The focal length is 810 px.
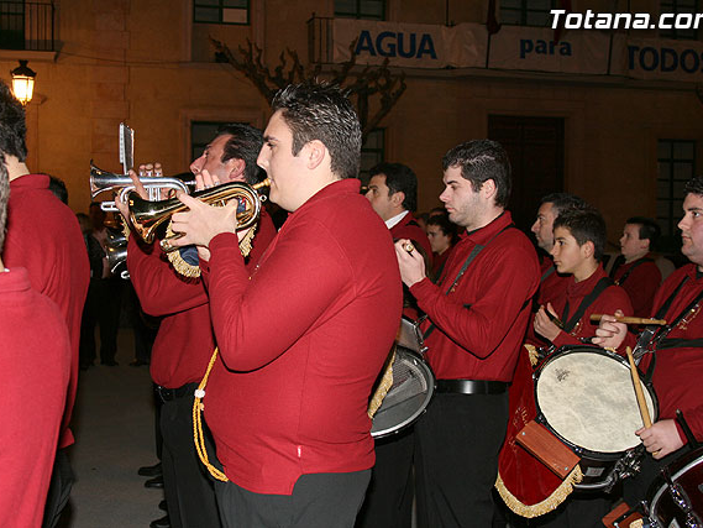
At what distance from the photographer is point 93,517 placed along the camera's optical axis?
17.7 ft

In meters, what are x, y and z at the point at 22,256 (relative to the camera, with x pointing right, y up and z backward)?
(-1.07, 0.02, -2.61)

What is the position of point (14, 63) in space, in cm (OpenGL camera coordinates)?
(-646, 383, -1540)

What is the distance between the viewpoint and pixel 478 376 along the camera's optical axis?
3639 mm

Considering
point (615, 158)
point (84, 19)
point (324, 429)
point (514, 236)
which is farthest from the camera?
point (615, 158)

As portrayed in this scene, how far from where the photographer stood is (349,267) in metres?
2.17

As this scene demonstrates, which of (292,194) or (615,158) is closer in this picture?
(292,194)

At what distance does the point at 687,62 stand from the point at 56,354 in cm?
1917

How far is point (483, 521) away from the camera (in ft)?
12.0

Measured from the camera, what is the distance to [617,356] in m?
3.63

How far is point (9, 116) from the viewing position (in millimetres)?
2695

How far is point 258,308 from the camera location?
2059mm

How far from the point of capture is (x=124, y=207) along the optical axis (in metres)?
3.29

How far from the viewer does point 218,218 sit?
2324 millimetres

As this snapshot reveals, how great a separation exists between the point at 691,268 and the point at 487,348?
1072 millimetres

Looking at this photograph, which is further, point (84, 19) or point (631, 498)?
point (84, 19)

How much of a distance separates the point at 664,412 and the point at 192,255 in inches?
82.5

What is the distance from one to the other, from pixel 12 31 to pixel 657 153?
14319mm

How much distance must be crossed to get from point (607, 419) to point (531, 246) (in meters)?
0.83

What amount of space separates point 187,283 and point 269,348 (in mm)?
1235

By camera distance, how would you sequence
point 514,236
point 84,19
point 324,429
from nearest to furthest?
point 324,429 → point 514,236 → point 84,19

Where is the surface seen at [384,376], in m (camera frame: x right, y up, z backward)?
(0.14, -0.47, -3.41)

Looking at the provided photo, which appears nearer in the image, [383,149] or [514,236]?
[514,236]
